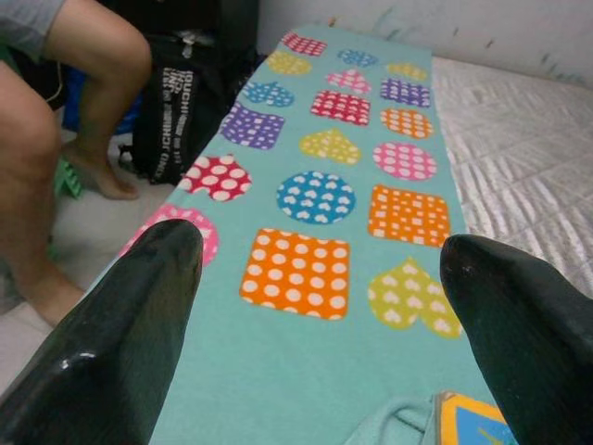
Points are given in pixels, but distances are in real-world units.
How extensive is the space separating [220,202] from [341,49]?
779 millimetres

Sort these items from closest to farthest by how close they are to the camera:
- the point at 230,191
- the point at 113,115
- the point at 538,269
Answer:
the point at 538,269 → the point at 230,191 → the point at 113,115

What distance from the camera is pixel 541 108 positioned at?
1.048m

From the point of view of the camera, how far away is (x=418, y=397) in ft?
1.262

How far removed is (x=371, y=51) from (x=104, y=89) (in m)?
0.769

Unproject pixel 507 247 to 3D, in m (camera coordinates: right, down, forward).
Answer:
(0.046, 0.005, 0.083)

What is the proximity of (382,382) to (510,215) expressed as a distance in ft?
1.377

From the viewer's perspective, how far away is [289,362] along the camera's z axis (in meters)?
0.395

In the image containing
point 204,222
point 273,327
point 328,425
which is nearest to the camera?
point 328,425

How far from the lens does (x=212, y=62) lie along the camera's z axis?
106.8cm

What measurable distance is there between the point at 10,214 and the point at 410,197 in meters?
0.693

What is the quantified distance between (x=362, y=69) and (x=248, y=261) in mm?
758

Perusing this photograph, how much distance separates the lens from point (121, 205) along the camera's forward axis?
1.098m

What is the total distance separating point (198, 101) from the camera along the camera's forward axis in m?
1.073

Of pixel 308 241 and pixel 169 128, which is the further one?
pixel 169 128

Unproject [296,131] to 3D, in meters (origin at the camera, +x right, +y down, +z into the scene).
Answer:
(-0.009, -0.186, 0.755)

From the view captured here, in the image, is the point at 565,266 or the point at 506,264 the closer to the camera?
the point at 506,264

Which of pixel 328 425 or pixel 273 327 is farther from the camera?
pixel 273 327

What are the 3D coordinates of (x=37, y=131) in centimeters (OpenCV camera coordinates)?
(-40.5, -14.2, 56.9)

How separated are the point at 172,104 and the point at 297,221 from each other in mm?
695

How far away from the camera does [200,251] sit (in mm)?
102

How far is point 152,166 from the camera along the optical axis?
1.141 m

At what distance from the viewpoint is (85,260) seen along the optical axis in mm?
940
